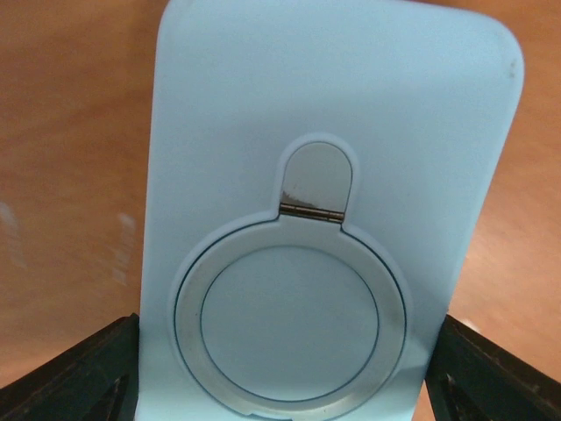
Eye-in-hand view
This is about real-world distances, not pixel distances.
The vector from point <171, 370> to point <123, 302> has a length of 0.035 metres.
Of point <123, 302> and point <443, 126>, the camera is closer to point <443, 126>.
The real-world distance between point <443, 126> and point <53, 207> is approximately 0.100 metres.
